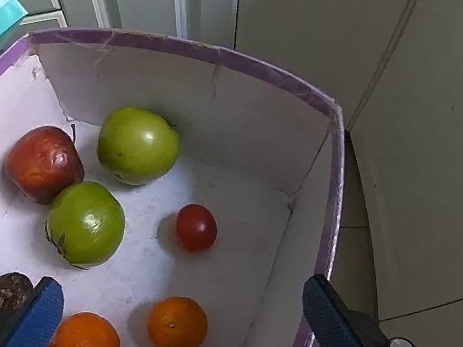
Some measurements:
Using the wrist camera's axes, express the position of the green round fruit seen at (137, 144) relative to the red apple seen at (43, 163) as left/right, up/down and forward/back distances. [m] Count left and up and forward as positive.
-0.068, +0.014, +0.011

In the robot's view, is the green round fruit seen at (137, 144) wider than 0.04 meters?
Yes

